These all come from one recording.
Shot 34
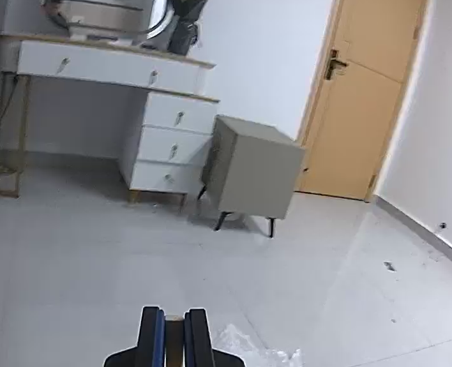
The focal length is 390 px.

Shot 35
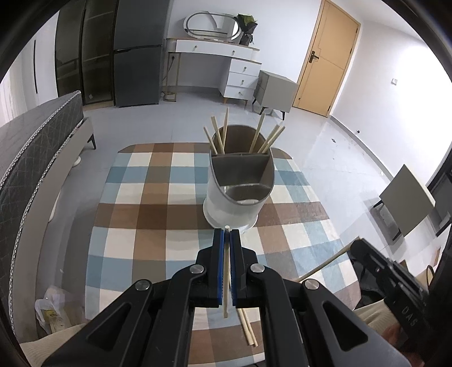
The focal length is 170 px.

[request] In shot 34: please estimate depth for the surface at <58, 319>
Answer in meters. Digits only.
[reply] 0.99
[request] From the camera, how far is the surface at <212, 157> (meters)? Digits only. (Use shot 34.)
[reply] 1.90
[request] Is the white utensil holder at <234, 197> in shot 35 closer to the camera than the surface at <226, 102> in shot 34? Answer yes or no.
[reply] yes
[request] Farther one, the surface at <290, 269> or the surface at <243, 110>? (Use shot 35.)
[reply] surface at <243, 110>
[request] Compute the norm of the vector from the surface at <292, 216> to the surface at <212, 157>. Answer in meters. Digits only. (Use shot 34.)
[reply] 0.69
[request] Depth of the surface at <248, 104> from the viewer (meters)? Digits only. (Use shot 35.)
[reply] 1.95
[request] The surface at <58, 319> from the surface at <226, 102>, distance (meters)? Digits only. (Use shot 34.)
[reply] 1.62
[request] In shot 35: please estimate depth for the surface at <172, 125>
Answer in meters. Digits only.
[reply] 1.28
